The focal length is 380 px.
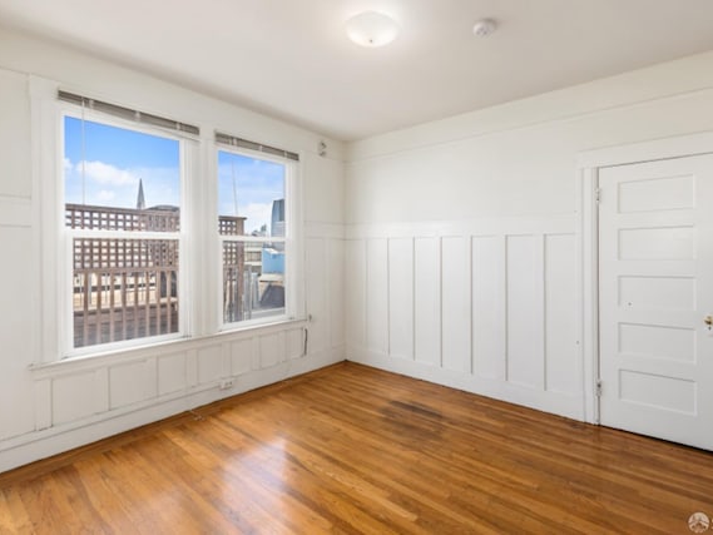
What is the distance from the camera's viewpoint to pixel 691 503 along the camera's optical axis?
2076 millimetres

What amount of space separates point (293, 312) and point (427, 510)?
2.75 m

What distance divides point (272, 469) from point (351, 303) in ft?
8.65

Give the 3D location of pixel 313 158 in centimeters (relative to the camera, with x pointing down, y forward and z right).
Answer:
(-132, 461, -51)

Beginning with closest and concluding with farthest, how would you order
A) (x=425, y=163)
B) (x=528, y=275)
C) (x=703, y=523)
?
(x=703, y=523) → (x=528, y=275) → (x=425, y=163)

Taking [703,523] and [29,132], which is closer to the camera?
[703,523]

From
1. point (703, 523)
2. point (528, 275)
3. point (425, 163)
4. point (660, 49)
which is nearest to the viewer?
point (703, 523)

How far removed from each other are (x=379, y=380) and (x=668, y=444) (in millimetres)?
2582

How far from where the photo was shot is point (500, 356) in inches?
143

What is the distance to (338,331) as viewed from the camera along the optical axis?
4.97m

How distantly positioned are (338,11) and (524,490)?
3.10 metres

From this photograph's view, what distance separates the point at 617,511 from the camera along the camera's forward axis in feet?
6.66

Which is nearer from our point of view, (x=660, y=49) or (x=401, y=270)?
(x=660, y=49)

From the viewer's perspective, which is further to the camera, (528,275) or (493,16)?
(528,275)

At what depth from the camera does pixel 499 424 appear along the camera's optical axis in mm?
3134

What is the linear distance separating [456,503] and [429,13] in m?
2.90

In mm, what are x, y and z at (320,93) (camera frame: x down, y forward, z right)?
(-1583, 3453, -324)

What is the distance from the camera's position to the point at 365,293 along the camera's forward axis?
4.82 metres

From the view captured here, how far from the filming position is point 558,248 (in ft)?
10.8

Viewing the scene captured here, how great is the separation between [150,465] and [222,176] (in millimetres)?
2527

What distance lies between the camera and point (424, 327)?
4248mm

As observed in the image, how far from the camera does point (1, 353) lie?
2.58 meters

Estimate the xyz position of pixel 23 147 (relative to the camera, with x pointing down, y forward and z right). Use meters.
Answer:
(-0.81, 2.65, -2.24)
